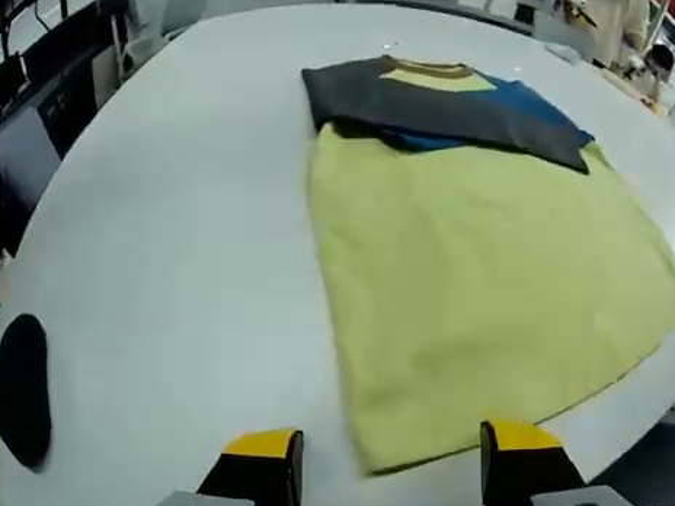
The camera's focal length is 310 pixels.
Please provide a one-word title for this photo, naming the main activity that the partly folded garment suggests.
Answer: Folding
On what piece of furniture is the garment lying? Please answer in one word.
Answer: Table
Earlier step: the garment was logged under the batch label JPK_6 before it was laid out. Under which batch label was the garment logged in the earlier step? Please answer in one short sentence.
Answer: The garment was logged under the batch label JPK_6.
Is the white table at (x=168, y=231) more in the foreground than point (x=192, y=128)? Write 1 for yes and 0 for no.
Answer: 1
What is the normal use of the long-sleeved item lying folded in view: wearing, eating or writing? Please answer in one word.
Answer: Wearing
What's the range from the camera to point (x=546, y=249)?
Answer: 177 mm
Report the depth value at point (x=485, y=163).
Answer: 228 mm
